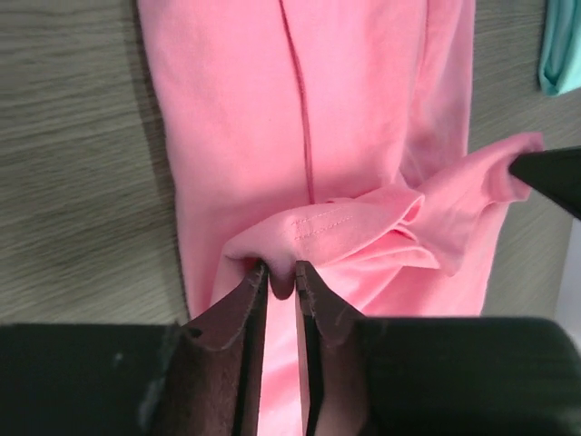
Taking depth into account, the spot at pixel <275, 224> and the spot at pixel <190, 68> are 6.8 centimetres apart.
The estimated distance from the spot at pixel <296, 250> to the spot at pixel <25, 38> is 12.0 centimetres.
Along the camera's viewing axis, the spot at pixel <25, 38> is 11.6 centimetres out.
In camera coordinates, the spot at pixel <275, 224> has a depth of 14.7 centimetres.
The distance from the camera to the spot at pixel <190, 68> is 13.3 centimetres.
